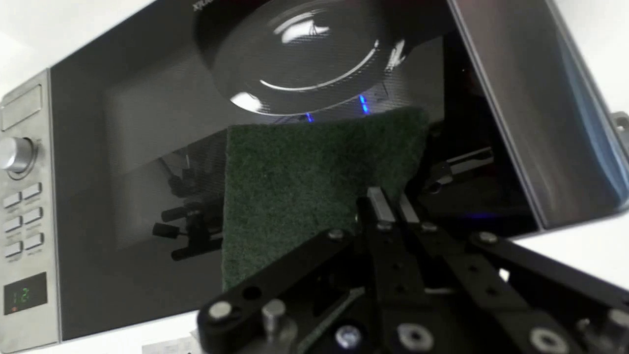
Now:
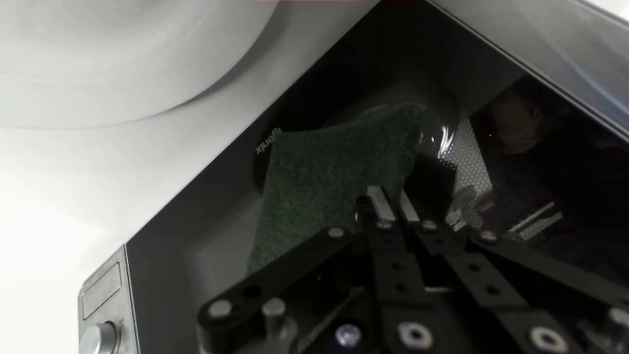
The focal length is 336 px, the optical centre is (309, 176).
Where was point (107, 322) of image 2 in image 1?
[24, 138]
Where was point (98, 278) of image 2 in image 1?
[19, 95]
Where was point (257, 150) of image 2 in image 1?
[195, 7]
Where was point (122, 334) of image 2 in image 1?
[38, 153]
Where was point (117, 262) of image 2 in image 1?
[39, 85]
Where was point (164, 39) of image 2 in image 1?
out of view
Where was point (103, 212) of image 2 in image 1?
[24, 26]
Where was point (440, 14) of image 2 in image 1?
out of view
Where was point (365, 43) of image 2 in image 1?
out of view
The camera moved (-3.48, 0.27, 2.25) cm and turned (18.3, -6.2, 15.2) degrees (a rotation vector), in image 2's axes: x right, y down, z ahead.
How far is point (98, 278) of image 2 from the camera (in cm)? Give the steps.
Same point in image 1: (19, 95)
Lens distortion: small
With the camera's turn undone = (19, 95) rotated by (-18.3, 6.2, -15.2) degrees = (78, 273)
Disparity in x = 78 - 98 = -20 px
Pixels from centre = 78 - 309 = -231 px
Depth = (focal length * move right - pixels from centre * move ahead) / disparity = (336 * (-3.48) - (-231) * 2.25) / (-20) = (-1169.28 - (-519.75)) / (-20) = -649.53 / (-20) = 32.5 cm
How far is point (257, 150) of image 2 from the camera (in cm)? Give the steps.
Same point in image 1: (195, 7)
Lens distortion: small
With the camera's turn undone = (195, 7) rotated by (-18.3, 6.2, -15.2) degrees = (220, 155)
Disparity in x = 220 - 257 = -37 px
Pixels from centre = 220 - 309 = -89 px
Depth = (focal length * move right - pixels from centre * move ahead) / disparity = (336 * (-3.48) - (-89) * 2.25) / (-37) = (-1169.28 - (-200.25)) / (-37) = -969.03 / (-37) = 26.2 cm
